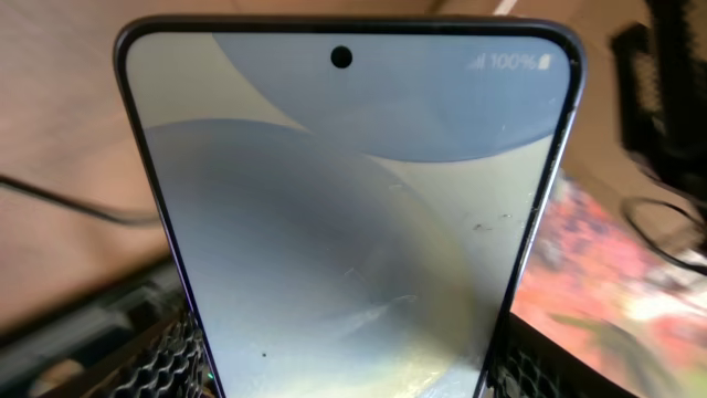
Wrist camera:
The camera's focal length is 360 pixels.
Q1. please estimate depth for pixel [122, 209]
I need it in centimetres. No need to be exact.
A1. The camera is separated from pixel [122, 209] by 26 centimeters.

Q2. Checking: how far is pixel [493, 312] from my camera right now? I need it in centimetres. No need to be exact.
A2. Pixel [493, 312] lies at roughly 9 centimeters from the camera.

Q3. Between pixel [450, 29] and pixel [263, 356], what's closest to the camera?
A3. For pixel [450, 29] versus pixel [263, 356], closer to the camera is pixel [450, 29].

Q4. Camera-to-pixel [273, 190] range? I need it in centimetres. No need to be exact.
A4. In this image, the depth of pixel [273, 190] is roughly 7 centimeters.

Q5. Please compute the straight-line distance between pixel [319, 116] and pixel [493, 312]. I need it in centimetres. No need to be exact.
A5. Between pixel [319, 116] and pixel [493, 312], the distance is 6 centimeters.

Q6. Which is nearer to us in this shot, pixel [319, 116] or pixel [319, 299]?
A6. Between pixel [319, 299] and pixel [319, 116], the nearer to the camera turns out to be pixel [319, 116].

